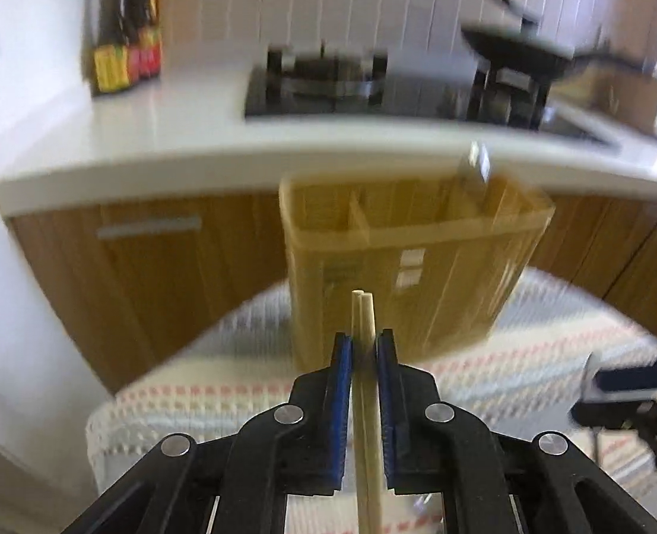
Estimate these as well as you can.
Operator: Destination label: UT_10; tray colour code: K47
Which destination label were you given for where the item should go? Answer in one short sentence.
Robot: The destination label is UT_10.
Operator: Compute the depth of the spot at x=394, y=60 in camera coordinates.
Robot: 856 millimetres
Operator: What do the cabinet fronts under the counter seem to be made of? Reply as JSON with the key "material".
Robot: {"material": "wood or wood-look panel"}
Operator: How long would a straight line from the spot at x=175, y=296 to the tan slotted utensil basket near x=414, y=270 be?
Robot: 383 millimetres
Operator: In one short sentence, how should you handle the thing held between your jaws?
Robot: Keep a steady, gentle grip on the thin pale sticks so they don't slip or snap.
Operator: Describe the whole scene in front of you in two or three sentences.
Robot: You are in a kitchen, holding a pair of thin, pale sticks that look like chopsticks between your black jaws. Ahead is a tan, see-through divided container on a woven, patterned cloth. Behind it are wooden cabinets and a white counter with a black stove, a dark pan and some bottles.
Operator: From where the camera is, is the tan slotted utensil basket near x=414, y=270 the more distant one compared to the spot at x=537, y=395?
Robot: no
